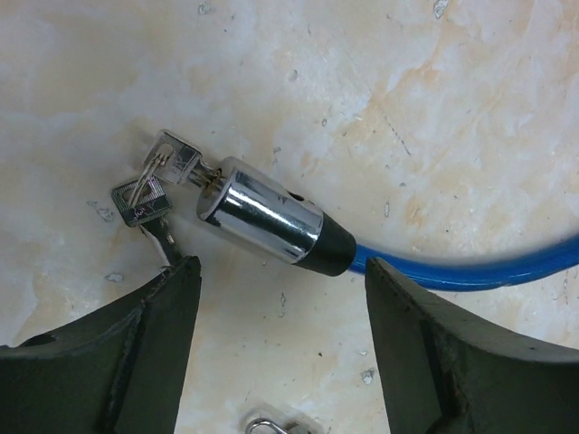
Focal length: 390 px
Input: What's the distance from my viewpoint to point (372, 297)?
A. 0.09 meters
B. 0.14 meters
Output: B. 0.14 meters
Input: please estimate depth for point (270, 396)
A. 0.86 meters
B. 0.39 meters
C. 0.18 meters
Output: C. 0.18 meters
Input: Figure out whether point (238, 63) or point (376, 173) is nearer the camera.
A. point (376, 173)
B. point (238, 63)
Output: B. point (238, 63)
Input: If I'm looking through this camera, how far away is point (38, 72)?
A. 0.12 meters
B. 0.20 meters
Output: A. 0.12 meters
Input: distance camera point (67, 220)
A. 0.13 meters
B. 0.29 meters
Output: A. 0.13 meters
